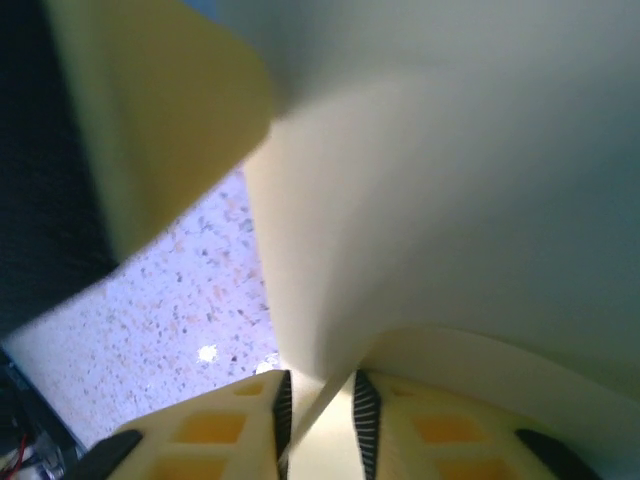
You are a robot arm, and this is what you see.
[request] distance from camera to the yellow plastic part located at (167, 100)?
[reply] The depth is 0.048 m.
